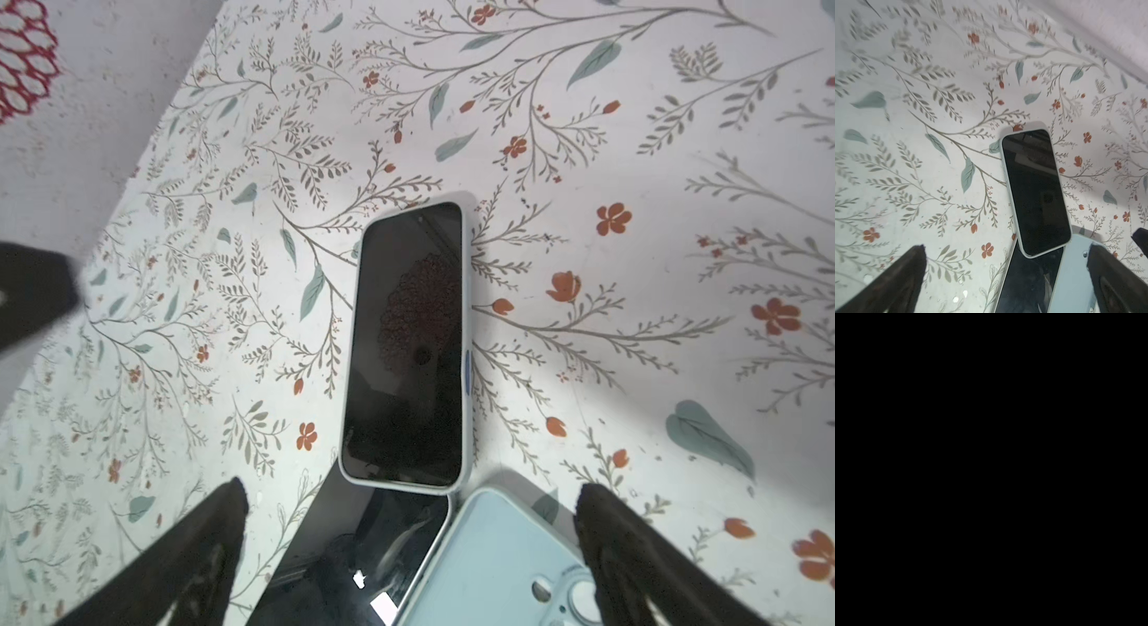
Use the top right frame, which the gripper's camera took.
[INFO] gripper lateral delta to the phone at x=1035, y=189: 41 mm to the right.
[INFO] gripper advance to level with the phone at x=1035, y=189: 129 mm.
